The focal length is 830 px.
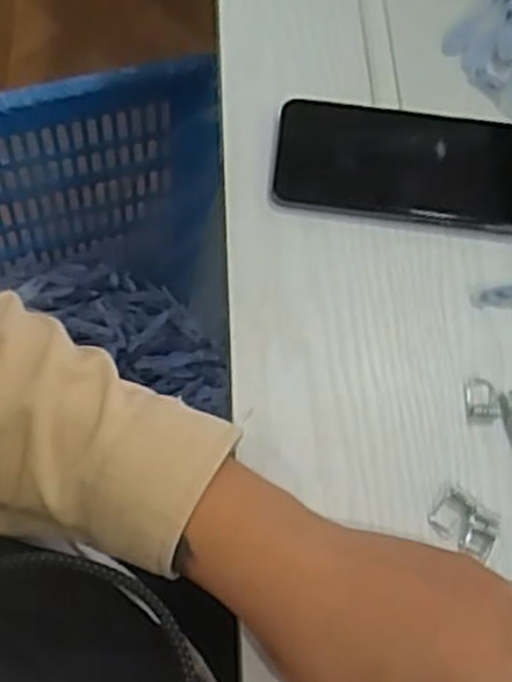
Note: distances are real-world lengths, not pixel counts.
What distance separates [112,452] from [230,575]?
73mm

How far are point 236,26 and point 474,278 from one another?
8.88 inches

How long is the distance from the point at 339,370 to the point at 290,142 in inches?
5.97

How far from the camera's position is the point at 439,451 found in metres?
0.42

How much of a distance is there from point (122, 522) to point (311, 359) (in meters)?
0.14

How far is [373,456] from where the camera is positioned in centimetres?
41.4

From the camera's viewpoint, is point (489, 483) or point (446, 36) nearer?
point (489, 483)

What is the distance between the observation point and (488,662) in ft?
0.98

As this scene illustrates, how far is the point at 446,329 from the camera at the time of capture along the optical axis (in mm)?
454

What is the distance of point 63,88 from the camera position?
91.0 centimetres

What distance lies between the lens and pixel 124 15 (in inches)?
57.00

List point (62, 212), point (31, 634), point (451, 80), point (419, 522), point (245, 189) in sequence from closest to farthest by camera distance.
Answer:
point (31, 634) → point (419, 522) → point (245, 189) → point (451, 80) → point (62, 212)

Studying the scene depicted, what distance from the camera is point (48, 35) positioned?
4.748 feet

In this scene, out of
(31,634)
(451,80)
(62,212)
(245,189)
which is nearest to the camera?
(31,634)

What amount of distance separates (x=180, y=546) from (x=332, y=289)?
17.5cm

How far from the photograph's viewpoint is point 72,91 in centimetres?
91.6

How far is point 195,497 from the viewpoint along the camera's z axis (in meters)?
0.35

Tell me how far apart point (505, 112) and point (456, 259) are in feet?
0.34

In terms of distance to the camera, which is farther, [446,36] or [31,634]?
[446,36]

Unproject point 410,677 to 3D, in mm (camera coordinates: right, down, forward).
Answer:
(58, 126, 306)

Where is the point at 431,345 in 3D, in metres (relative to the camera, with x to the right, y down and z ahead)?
(0.092, 0.004, 0.448)

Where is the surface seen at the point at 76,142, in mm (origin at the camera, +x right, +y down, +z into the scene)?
(-213, -231, 991)

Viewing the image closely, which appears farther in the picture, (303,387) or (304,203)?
(304,203)
